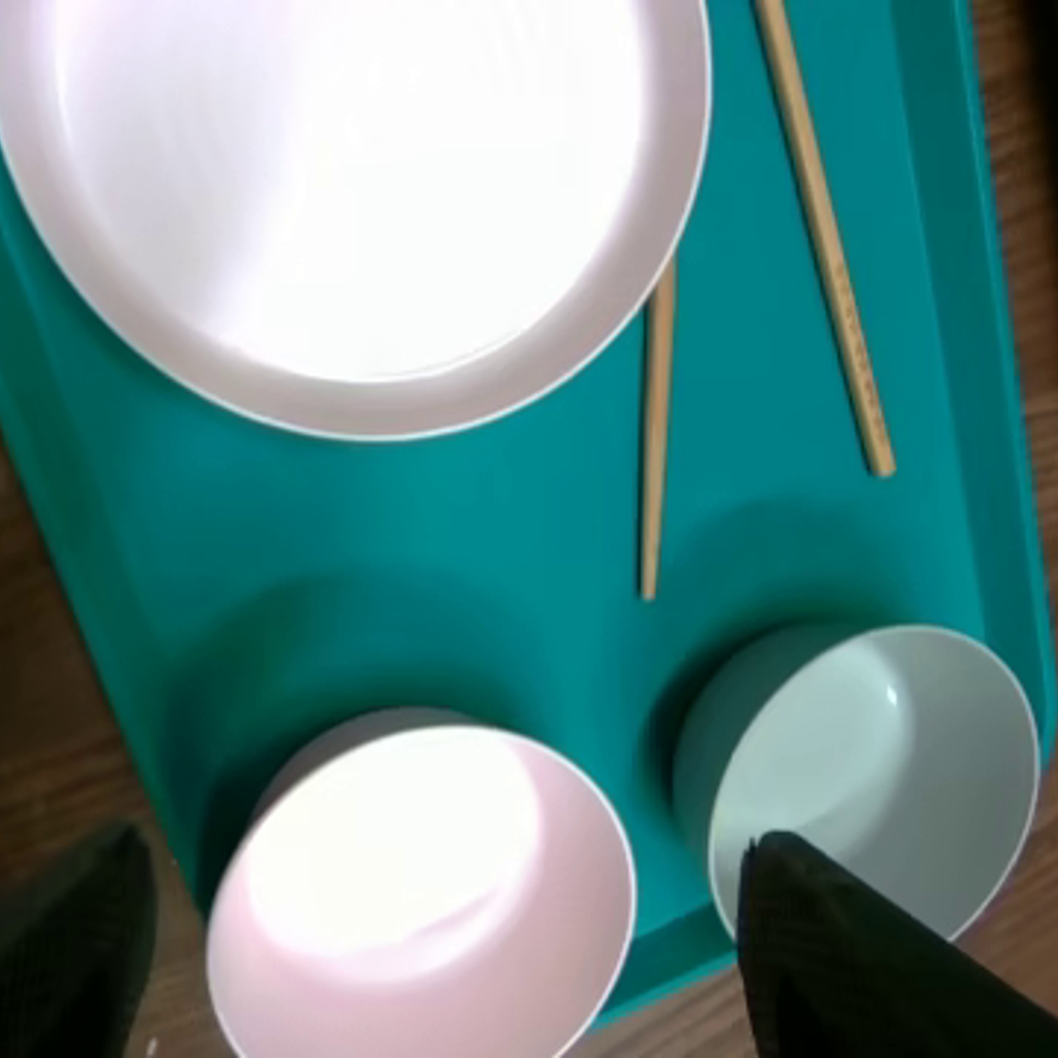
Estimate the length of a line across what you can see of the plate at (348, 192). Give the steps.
True size: about 17.3 cm
Opposite edges: (30, 220), (683, 220)
Size in pixels = 683 - 30 = 653 px
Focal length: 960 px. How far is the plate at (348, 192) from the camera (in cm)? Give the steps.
Depth = focal length * true size / size in pixels = 960 * 17.3 / 653 = 25.4 cm
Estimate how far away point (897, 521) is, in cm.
33.0
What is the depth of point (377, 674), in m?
0.29
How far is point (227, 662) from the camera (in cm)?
27.9
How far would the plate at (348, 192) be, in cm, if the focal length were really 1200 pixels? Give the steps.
Depth = focal length * true size / size in pixels = 1200 * 17.3 / 653 = 31.8 cm
